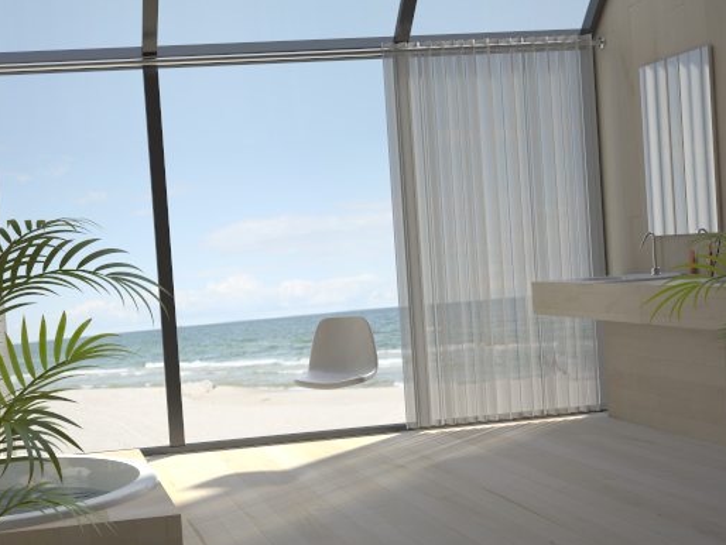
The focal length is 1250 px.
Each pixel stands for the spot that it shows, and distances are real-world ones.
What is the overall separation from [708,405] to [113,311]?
11680 mm

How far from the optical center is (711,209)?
6.08 metres

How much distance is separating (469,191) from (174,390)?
1919 millimetres

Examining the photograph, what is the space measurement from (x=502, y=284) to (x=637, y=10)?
1.58m

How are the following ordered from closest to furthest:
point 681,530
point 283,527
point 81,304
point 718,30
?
1. point 681,530
2. point 283,527
3. point 718,30
4. point 81,304

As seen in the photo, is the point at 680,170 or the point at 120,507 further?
the point at 680,170

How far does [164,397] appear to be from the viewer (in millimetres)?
16748

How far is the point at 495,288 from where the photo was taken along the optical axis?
6932mm

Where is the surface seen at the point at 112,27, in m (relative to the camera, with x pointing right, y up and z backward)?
(-3.35, 3.28, -16.57)

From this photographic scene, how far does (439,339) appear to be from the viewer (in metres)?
6.88

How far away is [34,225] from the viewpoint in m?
16.3

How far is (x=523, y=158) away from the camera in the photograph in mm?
6962

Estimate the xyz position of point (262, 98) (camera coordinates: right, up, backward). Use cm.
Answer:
(-137, 236, -1694)

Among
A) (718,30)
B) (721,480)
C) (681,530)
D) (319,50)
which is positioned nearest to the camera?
(681,530)

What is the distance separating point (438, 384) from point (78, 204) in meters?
10.6

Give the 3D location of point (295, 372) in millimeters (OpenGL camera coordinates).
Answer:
(-920, -1360, -17030)

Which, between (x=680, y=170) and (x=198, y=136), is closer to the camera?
(x=680, y=170)

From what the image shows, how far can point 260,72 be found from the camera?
16.9m

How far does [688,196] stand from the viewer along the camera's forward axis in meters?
6.27

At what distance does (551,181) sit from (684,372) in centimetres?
136

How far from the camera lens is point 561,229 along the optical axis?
7.04 meters

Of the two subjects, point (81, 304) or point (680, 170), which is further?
point (81, 304)

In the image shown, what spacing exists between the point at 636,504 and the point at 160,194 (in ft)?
9.93
